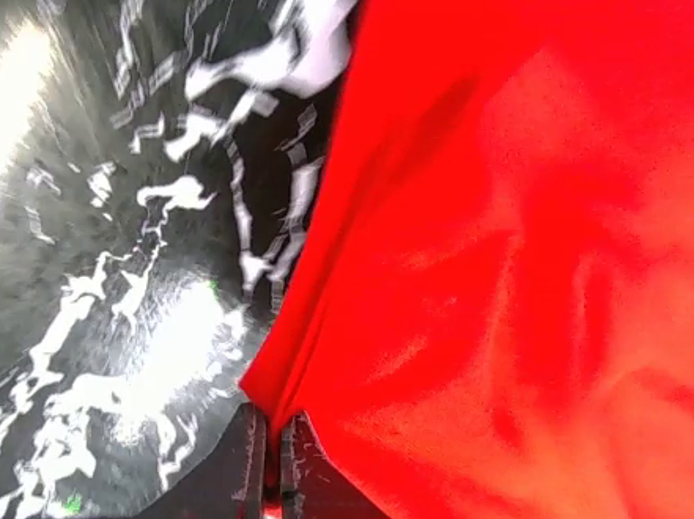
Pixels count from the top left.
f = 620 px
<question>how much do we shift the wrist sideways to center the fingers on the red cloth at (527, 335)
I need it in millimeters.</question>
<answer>85 to the right</answer>
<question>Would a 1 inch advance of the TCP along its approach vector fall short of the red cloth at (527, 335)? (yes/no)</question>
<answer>yes</answer>
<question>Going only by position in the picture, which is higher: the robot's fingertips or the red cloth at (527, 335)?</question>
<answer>the red cloth at (527, 335)</answer>
